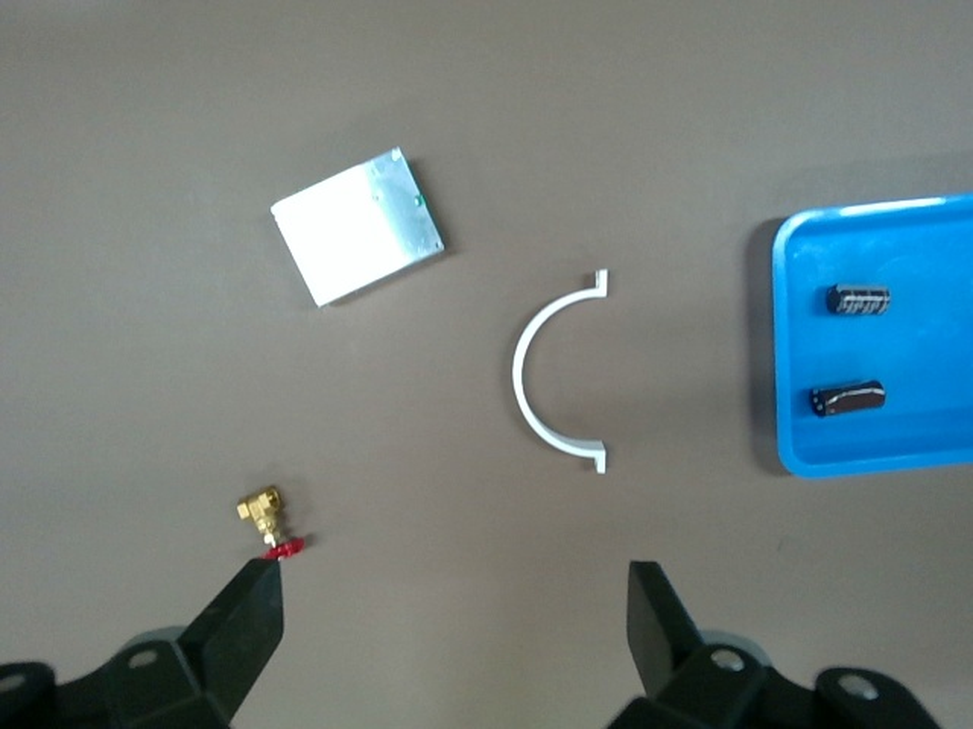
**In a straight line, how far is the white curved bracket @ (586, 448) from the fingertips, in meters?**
0.436

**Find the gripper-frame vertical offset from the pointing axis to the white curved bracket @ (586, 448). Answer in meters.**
down 0.052

